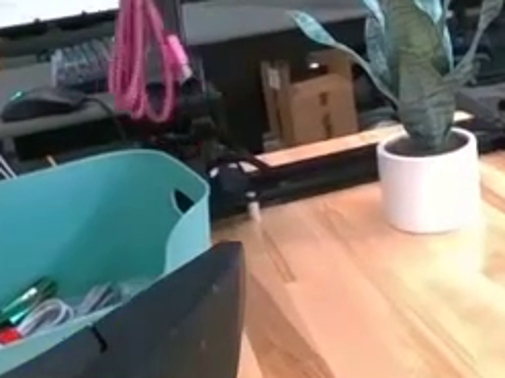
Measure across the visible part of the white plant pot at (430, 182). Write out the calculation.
Real size ≈ 9.1 cm
Opposite edges: (381, 186), (479, 178)
Apparent size = √((479 - 381)² + (186 - 178)²) = 98 px
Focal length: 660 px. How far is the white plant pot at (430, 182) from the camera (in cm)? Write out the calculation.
Distance = focal length × real size / apparent size = 660 × 9.1 / 98 = 61.3 cm
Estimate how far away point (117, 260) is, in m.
0.556
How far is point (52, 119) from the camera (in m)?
0.961
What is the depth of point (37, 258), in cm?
53.1
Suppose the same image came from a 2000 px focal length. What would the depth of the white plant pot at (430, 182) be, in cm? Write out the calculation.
Distance = focal length × real size / apparent size = 2000 × 9.1 / 98 = 185.7 cm
